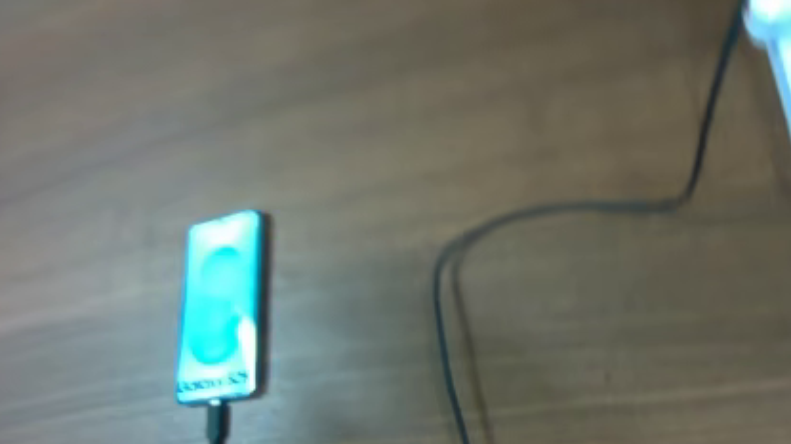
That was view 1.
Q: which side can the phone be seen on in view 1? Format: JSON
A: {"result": "left"}
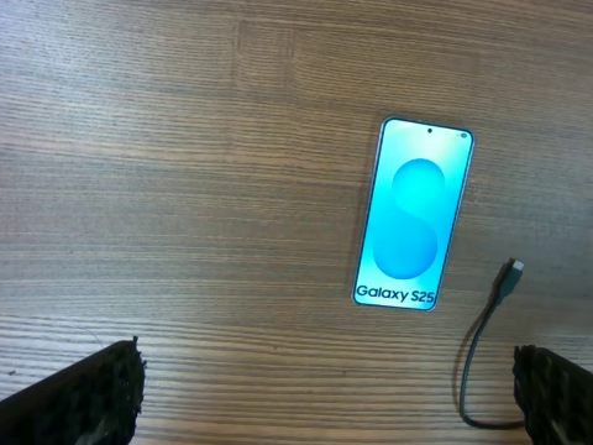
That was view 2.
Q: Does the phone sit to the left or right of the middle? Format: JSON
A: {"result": "right"}
